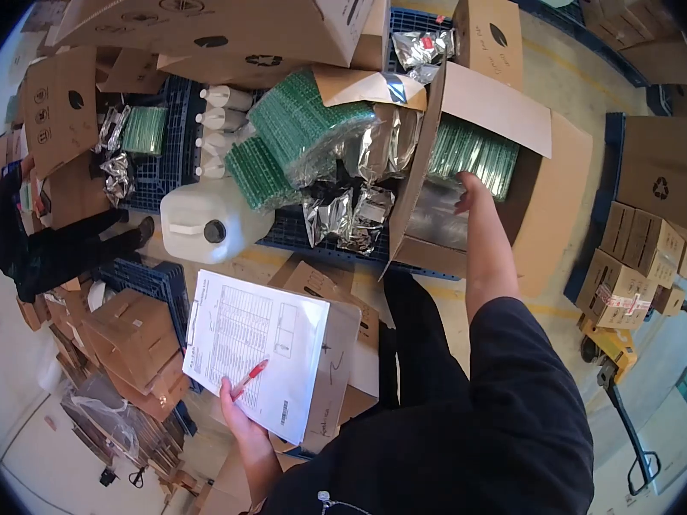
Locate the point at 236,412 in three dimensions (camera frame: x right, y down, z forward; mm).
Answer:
(-172, 249, 347)

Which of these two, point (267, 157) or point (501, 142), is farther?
point (267, 157)

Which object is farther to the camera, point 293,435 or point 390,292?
point 390,292

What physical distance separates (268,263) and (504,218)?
1.100 meters

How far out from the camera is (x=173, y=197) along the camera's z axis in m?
0.641

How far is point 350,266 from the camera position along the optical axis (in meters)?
1.216

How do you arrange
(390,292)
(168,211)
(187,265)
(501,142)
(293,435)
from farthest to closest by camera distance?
1. (187,265)
2. (390,292)
3. (168,211)
4. (501,142)
5. (293,435)

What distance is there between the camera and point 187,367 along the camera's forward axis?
1.402 feet

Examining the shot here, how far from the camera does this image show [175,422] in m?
1.869

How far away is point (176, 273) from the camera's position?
1.357m

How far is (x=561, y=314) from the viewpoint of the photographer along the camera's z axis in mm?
1138

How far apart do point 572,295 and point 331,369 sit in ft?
5.173

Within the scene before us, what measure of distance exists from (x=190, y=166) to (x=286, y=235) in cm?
68.6

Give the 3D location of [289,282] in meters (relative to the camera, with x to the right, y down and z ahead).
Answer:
(-0.153, 0.072, 0.746)

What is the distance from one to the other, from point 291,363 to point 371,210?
0.675m

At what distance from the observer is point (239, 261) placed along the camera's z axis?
52.69 inches

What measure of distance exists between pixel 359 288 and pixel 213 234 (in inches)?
30.44

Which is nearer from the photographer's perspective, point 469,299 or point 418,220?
point 469,299

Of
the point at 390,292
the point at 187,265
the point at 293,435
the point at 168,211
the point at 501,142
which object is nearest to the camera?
the point at 293,435

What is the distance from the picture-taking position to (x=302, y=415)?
314 millimetres

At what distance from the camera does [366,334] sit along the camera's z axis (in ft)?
2.373

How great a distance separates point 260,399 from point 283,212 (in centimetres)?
81.7

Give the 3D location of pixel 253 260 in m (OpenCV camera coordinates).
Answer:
(-0.472, 0.017, 1.331)
